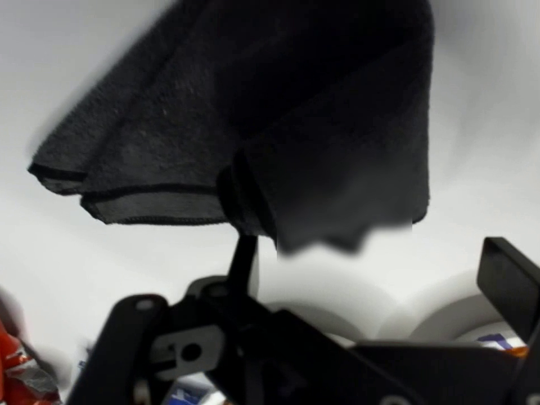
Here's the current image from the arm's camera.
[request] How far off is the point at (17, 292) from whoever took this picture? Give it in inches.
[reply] About 12.0 in
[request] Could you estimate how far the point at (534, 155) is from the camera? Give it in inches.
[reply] About 8.2 in
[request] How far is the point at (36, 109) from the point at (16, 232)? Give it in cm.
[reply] About 9.3 cm
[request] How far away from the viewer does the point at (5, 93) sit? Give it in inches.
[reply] About 8.7 in
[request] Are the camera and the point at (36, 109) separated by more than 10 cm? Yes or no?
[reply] Yes
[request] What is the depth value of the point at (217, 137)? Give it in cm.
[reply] About 21.6 cm
